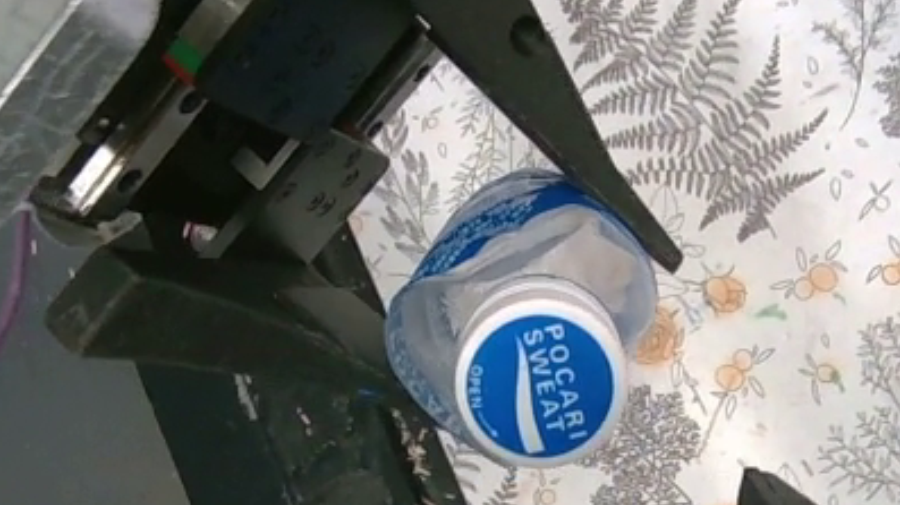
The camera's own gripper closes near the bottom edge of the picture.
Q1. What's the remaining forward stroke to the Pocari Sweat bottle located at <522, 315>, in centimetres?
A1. 1.9 cm

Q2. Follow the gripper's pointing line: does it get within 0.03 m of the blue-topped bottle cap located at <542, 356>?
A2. yes

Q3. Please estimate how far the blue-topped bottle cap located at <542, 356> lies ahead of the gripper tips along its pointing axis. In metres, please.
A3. 0.015 m

